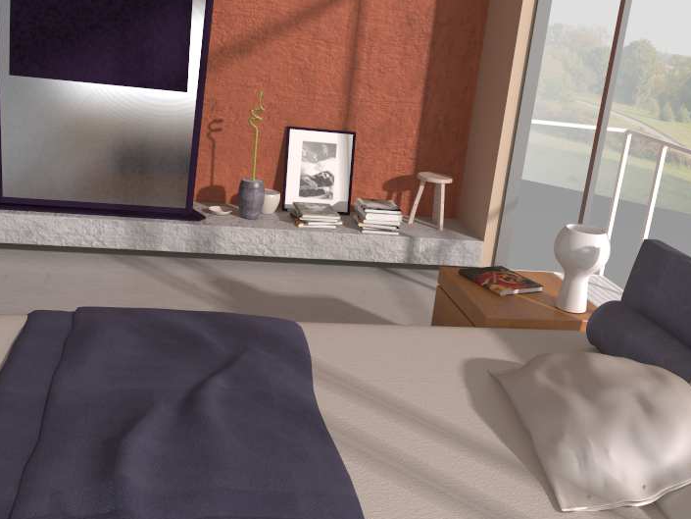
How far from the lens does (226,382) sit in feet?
8.05

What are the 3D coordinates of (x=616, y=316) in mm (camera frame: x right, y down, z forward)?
(938, 197, 2962)

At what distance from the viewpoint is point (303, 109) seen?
5.72 metres

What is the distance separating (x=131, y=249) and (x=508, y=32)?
2.72 metres

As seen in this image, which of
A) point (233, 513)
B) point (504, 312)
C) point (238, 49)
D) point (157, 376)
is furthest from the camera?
point (238, 49)

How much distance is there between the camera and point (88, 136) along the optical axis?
508 centimetres

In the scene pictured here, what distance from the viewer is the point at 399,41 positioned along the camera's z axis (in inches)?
225

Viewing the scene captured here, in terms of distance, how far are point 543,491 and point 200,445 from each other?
85 cm

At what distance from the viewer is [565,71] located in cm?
2172

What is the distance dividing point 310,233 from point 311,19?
1378 mm

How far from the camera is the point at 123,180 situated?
17.0 feet

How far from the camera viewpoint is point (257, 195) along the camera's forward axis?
5.42 meters

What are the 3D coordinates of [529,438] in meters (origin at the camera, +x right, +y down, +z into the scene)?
(0.51, 0.50, 2.39)

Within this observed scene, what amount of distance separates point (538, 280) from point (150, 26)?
2.67 m

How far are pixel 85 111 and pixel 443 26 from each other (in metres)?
2.34

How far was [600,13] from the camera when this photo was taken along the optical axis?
21.0 metres

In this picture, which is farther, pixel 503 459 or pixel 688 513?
pixel 503 459

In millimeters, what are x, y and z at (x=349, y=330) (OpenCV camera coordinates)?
(14, 246, 3035)

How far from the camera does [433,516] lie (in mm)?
1975

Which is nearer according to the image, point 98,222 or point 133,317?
point 133,317

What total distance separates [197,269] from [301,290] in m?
0.67

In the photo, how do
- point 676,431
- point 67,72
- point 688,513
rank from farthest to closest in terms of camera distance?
point 67,72
point 676,431
point 688,513

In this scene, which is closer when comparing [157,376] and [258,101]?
[157,376]
